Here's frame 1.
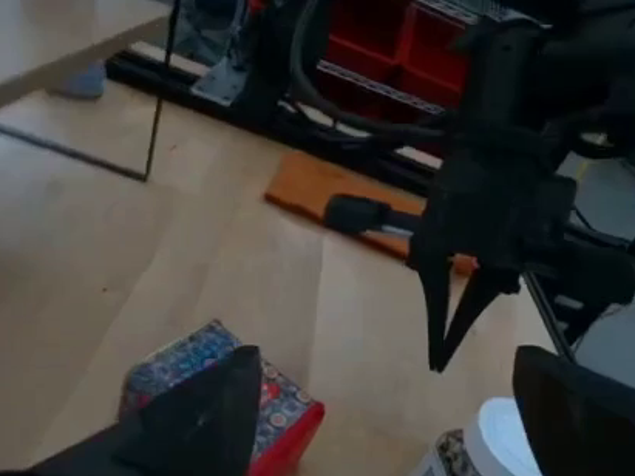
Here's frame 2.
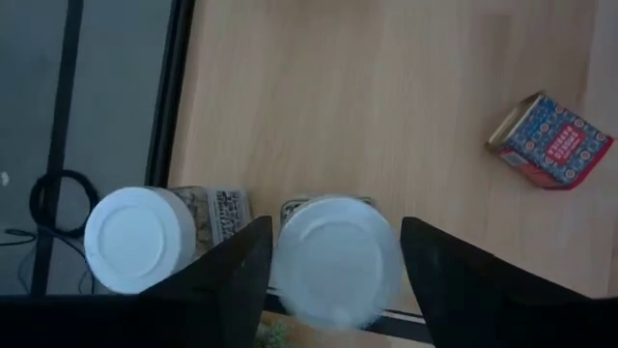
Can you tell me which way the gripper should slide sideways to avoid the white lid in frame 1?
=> left
